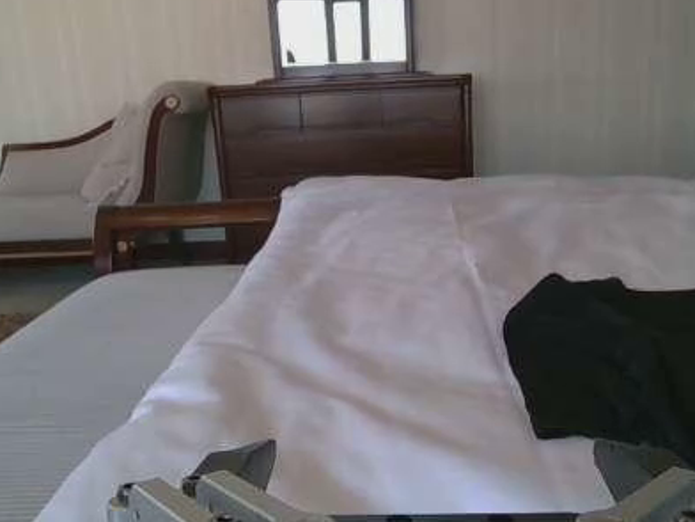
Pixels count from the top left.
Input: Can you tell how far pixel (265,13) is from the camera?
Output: The depth is 351.0cm.
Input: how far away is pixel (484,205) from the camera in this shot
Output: That's 120.6cm.
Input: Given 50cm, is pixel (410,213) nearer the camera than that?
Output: No
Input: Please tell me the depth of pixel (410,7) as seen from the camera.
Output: I'd estimate 341.5cm.
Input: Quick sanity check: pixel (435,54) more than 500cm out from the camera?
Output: No
